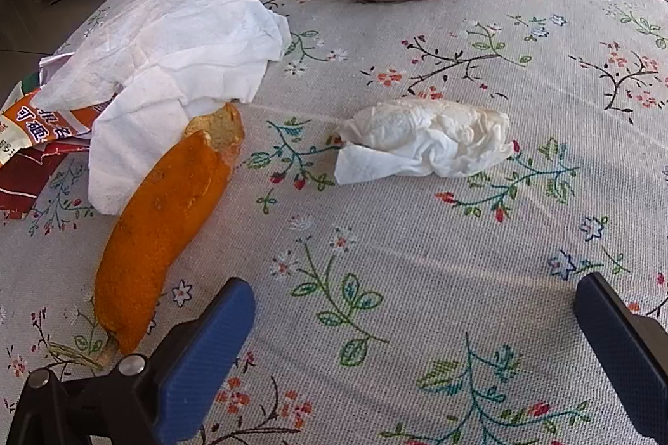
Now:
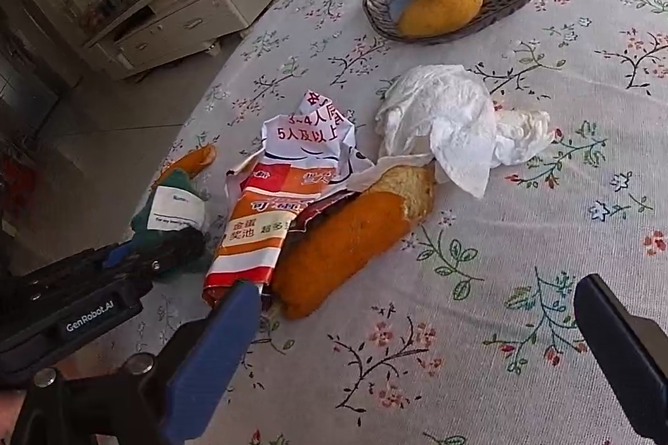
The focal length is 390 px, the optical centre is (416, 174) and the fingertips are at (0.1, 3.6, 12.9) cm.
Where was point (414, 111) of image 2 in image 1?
[320, 78]
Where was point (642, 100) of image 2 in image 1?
[624, 128]
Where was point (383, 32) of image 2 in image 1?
out of view
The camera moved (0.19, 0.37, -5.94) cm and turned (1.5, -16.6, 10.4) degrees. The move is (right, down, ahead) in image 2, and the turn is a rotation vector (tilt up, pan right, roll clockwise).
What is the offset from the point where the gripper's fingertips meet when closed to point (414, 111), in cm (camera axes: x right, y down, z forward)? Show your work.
Same point in image 1: (320, 78)
Lens distortion: too large to triangulate
Estimated depth ≈ 19.5 cm
Right of the camera = (x - centre x) * depth / focal length = (414 - 416) * 19.5 / 390 = -0.1 cm
Down from the camera = (y - centre y) * depth / focal length = (111 - 174) * 19.5 / 390 = -3.1 cm
Offset = (right, down, depth) - fingertips = (-0.1, -3.1, 19.5) - (0.1, 3.6, 12.9) = (-0.2, -6.7, 6.6) cm
Would closing now pinch that exact spot? no
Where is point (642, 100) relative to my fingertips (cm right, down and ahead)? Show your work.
Same point in image 1: (624, 128)
Lens distortion: too large to triangulate
Estimated depth ≈ 17.5 cm
Right of the camera ≈ 11.7 cm
Down from the camera ≈ -3.8 cm
Offset = (right, down, depth) - fingertips = (11.7, -3.8, 17.5) - (0.1, 3.6, 12.9) = (11.6, -7.4, 4.6) cm
Would closing now pinch that exact spot? no
